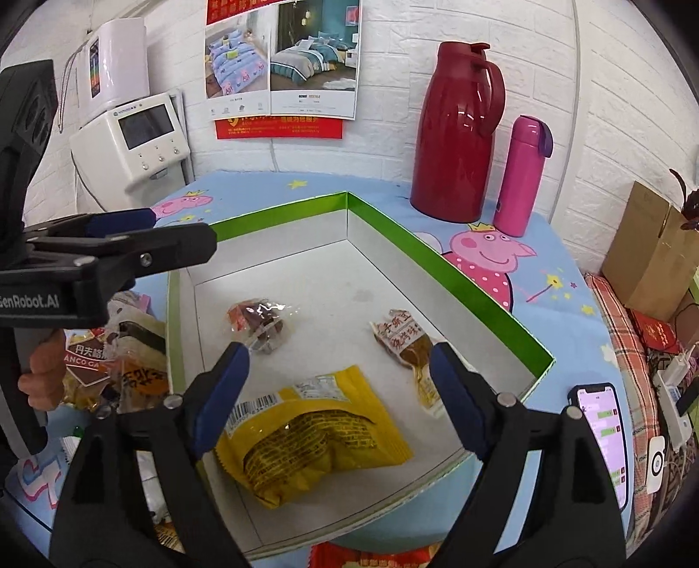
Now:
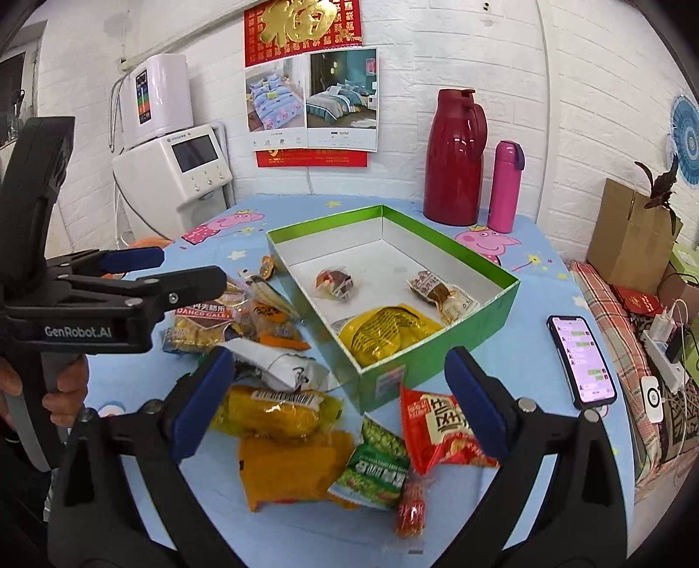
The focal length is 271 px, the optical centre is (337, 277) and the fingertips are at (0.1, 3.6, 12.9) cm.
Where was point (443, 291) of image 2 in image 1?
[427, 349]
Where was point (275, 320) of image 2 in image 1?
[149, 393]
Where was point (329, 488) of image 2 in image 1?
out of view
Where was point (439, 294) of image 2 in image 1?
[420, 353]
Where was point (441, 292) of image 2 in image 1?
[423, 351]
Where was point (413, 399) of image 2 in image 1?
[333, 564]
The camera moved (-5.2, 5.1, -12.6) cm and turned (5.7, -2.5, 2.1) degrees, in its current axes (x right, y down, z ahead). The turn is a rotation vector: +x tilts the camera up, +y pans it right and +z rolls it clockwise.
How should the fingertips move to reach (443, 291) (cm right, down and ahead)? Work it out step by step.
Match in image 1: (427, 349)
Lens distortion: small
With the camera's turn undone = (427, 349) rotated by (-5.7, 2.5, -2.1) degrees = (447, 376)
Parallax in y = 376 - 291 = 85 px
Pixels from centre = 376 - 277 = 99 px
Depth = (focal length * move down - pixels from centre * move ahead) / parallax = (271 * 5.1 - 99 * (-12.6)) / 85 = (1382.1 - (-1247.4)) / 85 = 2629.5 / 85 = 30.9 cm
Right of the camera ≈ 12.8 cm
Down from the camera ≈ 1.7 cm
From the fingertips = (right, down, depth) - fingertips = (12.8, 1.7, 30.9) - (0.1, 3.6, 12.9) = (12.7, -1.9, 18.0) cm
Between the fingers? no
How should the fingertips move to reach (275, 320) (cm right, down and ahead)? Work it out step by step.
Match in image 1: (149, 393)
Lens distortion: too large to triangulate
Depth ≈ 25.8 cm
Right of the camera ≈ -6.2 cm
Down from the camera ≈ 4.2 cm
From the fingertips = (right, down, depth) - fingertips = (-6.2, 4.2, 25.8) - (0.1, 3.6, 12.9) = (-6.3, 0.6, 12.9) cm
Between the fingers? no
